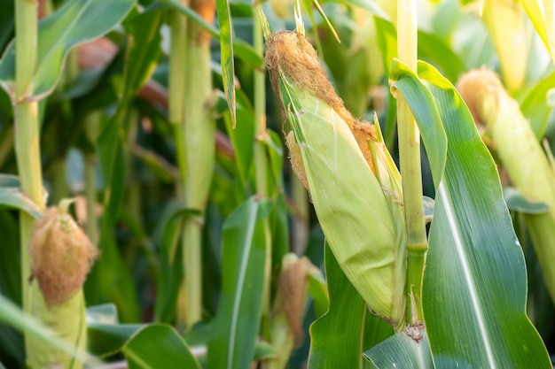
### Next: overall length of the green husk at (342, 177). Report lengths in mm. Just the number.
273

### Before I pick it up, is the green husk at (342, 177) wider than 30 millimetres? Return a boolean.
true

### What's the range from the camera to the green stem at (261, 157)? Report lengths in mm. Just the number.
1199

